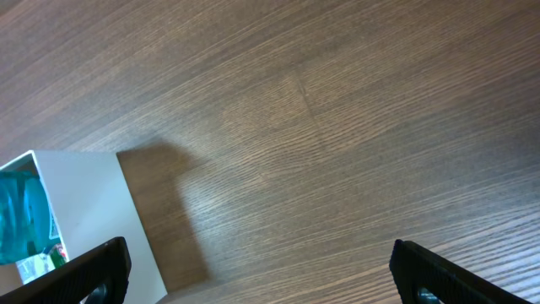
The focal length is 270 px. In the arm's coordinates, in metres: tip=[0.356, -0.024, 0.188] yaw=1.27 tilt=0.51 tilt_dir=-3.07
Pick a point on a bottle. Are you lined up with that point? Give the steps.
Bottle: pixel (29, 235)
Spot straight below the gripper: (306, 193)
Offset right in the image ~ -0.225 m
Offset up in the image ~ -0.031 m
Image right, in the arm's axes = (cos(yaw), sin(yaw)) = (cos(1.27), sin(1.27)) = (0.296, 0.955)
Image up, in the arm's axes = (-sin(yaw), cos(yaw)) = (-0.955, 0.296)
Move = offset right * image right + offset up * image up = -0.225 * (0.296, 0.955) + (-0.031) * (-0.955, 0.296) = (-0.037, -0.224) m
Goal = tip + move = (0.356, -0.024) + (-0.037, -0.224) = (0.319, -0.248) m
Distance to move = sqrt((-0.037)**2 + (-0.224)**2) = 0.227 m
Lined up (within 0.02 m)? 0.227 >= 0.02, so no
